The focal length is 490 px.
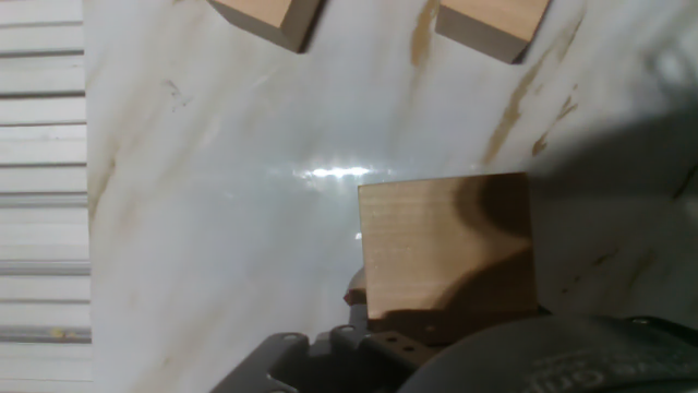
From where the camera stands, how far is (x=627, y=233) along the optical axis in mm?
295

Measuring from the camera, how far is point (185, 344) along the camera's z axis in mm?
321

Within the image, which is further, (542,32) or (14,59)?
(14,59)

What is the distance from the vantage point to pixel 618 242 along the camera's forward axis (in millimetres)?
296

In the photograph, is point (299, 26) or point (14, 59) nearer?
point (299, 26)

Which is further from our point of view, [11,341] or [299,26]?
[11,341]

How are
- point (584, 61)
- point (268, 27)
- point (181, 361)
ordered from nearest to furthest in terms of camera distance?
point (268, 27)
point (584, 61)
point (181, 361)

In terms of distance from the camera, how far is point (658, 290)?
0.29 meters

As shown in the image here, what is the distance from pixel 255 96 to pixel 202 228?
9.2 centimetres

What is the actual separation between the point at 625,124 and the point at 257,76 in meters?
0.23

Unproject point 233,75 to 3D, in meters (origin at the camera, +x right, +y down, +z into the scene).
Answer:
(-0.078, -0.079, 0.316)

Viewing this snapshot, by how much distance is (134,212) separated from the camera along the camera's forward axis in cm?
32.4

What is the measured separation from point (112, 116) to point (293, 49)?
0.13m

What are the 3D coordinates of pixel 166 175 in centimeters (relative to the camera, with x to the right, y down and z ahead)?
(-12.3, -1.5, 32.1)

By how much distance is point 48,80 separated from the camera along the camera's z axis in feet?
1.07

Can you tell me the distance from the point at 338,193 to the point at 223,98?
3.80 inches

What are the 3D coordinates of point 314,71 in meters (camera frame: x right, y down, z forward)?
(-0.026, -0.080, 0.312)

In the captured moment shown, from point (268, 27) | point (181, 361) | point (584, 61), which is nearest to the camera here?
point (268, 27)

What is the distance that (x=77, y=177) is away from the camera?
0.33m

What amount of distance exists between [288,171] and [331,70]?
69mm

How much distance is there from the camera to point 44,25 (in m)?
0.33

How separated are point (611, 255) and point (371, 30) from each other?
200 mm

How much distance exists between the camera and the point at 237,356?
318mm
